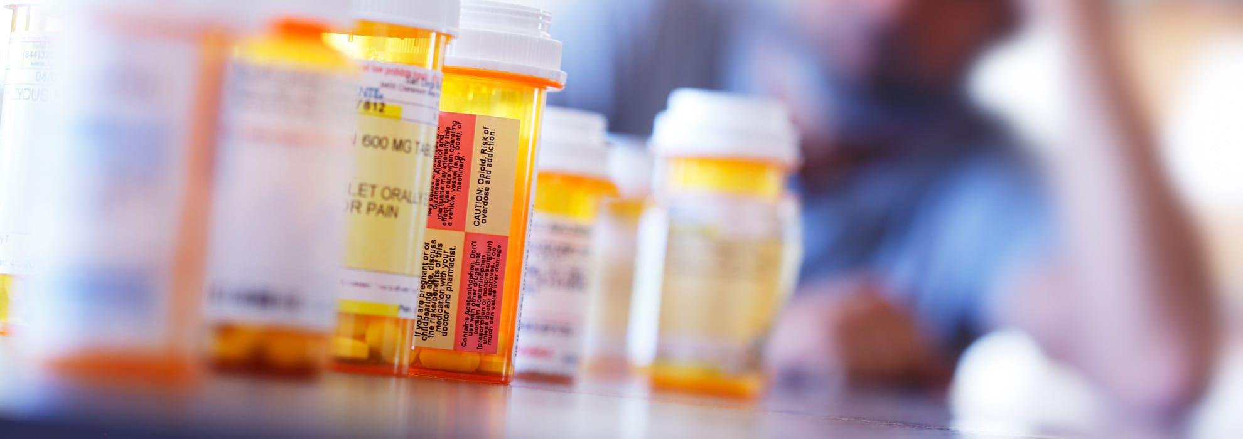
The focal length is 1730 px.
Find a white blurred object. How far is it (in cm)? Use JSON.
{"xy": [725, 128], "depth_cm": 48.0}
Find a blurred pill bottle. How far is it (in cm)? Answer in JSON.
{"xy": [712, 243], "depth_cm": 46.5}
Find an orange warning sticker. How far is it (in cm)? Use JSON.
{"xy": [468, 233], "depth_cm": 33.8}
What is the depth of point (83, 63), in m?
0.221
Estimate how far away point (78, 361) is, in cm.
21.5
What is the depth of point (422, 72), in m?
0.306
